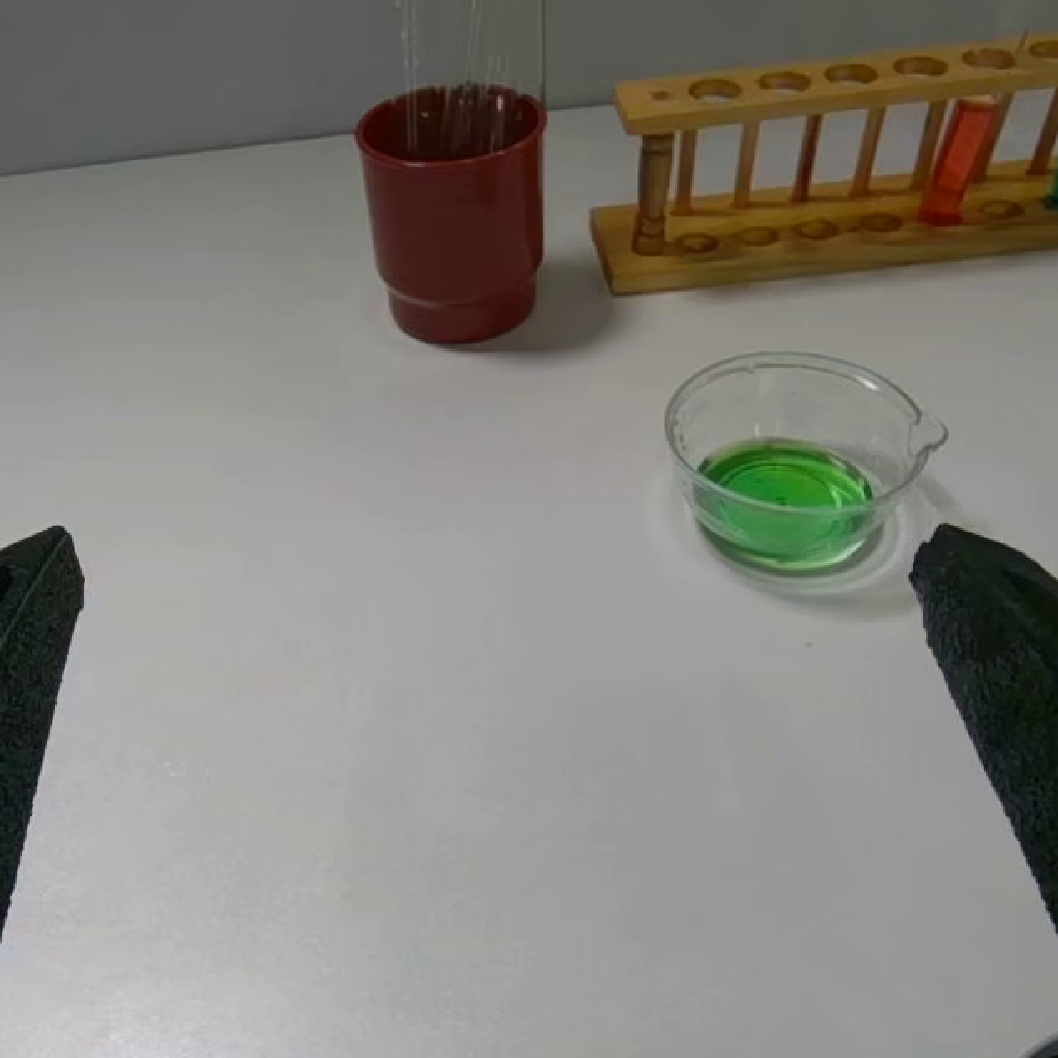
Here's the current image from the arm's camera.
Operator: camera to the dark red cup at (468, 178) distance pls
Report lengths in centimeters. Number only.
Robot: 43.2
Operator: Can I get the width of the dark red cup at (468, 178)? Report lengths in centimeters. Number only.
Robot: 7.3
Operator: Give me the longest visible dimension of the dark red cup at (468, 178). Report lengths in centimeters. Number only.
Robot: 11.2
